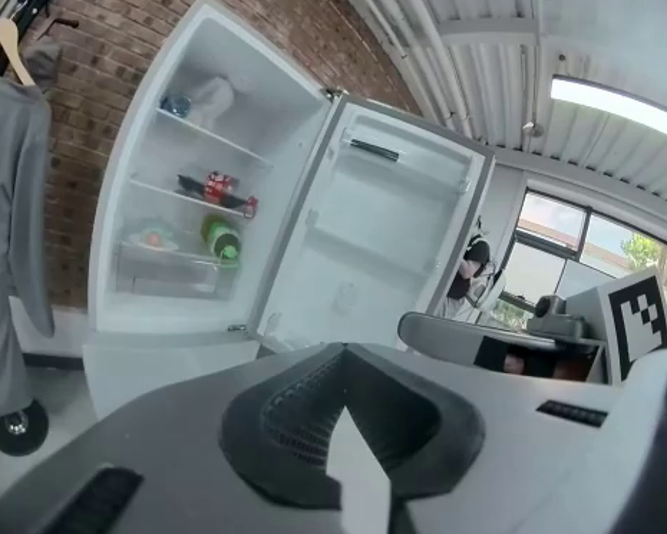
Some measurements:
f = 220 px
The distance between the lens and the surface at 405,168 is 0.512m.
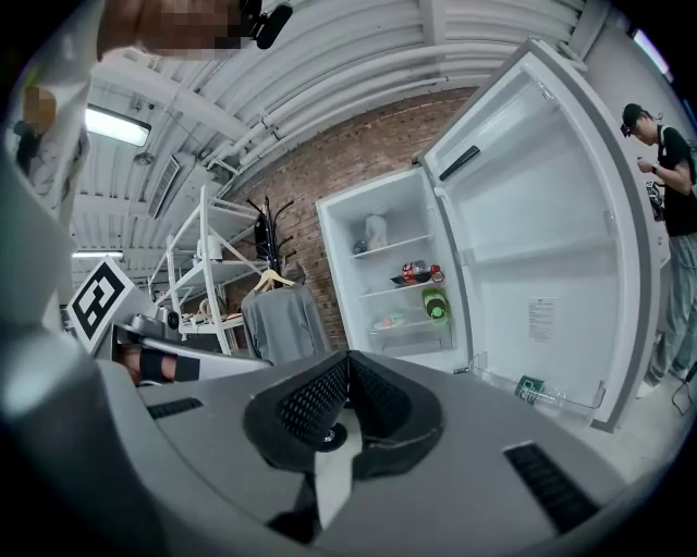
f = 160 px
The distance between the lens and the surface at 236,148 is 1.097m.
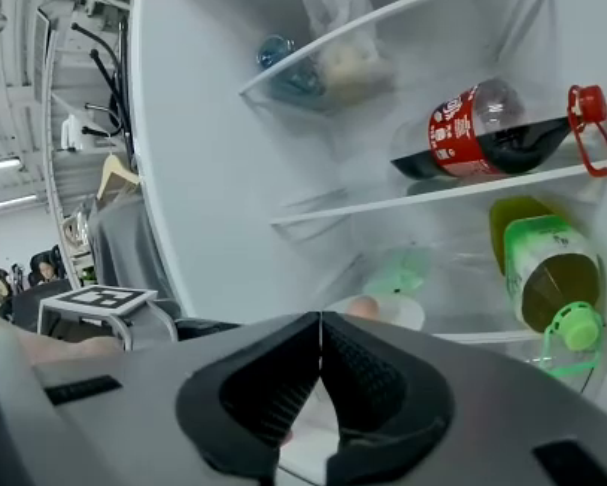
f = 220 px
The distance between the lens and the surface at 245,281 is 0.290m.
